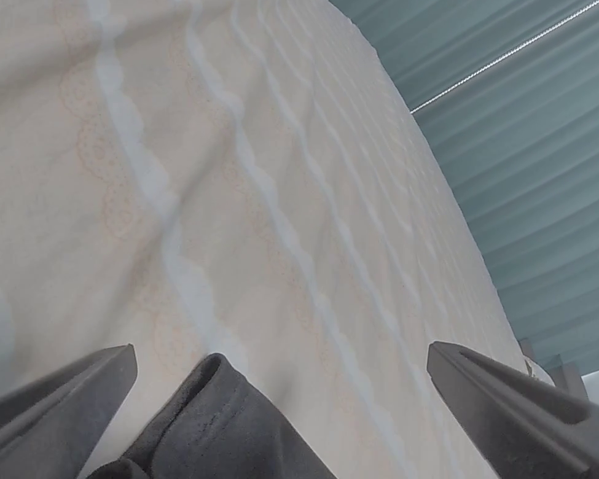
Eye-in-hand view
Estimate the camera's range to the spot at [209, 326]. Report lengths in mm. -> The depth is 125 millimeters.
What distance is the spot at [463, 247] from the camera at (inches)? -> 31.1 inches, roughly.
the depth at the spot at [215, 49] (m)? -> 0.198 meters, roughly.
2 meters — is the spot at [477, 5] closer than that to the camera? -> yes
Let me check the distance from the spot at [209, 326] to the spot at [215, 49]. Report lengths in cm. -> The distance is about 18.8 centimeters.
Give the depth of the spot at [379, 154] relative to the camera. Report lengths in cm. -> Roughly 44.8 centimeters from the viewpoint.
